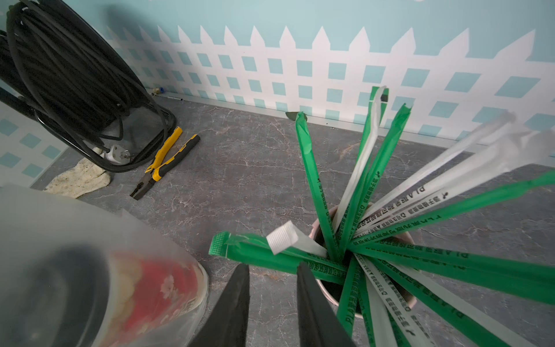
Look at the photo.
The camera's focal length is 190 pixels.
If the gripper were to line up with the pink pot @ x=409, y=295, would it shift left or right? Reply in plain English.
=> To center on the pink pot, the arm must translate right.
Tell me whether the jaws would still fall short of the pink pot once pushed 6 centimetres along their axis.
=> nope
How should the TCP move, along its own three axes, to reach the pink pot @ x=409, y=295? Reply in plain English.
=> Measured from the fingertips in the gripper's own frame, the pink pot @ x=409, y=295 lies 11.0 centimetres to the right, 6.8 centimetres down and 3.6 centimetres forward.
